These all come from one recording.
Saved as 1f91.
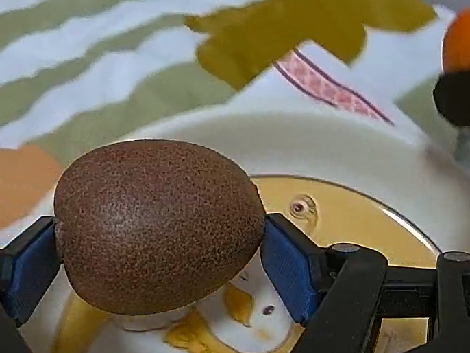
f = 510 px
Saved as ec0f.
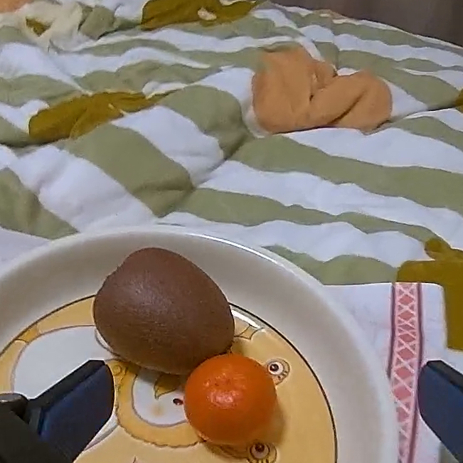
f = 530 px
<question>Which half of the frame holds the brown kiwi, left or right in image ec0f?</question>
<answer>left</answer>
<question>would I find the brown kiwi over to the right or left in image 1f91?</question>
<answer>left</answer>
